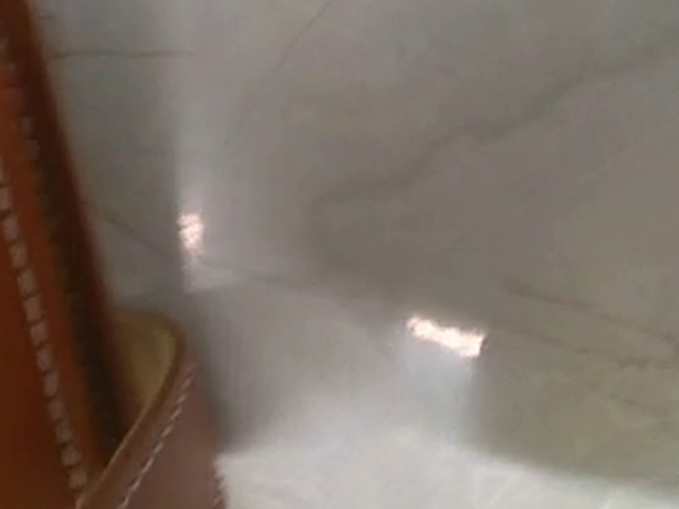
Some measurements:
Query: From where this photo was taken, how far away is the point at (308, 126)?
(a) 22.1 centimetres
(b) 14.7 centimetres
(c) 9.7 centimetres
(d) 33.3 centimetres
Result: (c) 9.7 centimetres
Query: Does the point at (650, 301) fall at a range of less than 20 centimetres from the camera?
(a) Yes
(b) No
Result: (a) Yes
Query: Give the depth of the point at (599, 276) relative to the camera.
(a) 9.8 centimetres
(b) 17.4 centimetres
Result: (a) 9.8 centimetres
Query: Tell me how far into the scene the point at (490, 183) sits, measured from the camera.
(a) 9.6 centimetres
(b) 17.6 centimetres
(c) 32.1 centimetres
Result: (a) 9.6 centimetres
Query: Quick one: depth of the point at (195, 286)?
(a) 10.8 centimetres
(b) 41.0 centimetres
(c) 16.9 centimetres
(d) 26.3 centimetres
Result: (a) 10.8 centimetres
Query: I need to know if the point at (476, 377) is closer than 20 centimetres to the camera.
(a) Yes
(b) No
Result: (a) Yes
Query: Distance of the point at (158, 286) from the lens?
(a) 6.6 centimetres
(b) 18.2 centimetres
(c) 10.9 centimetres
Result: (c) 10.9 centimetres
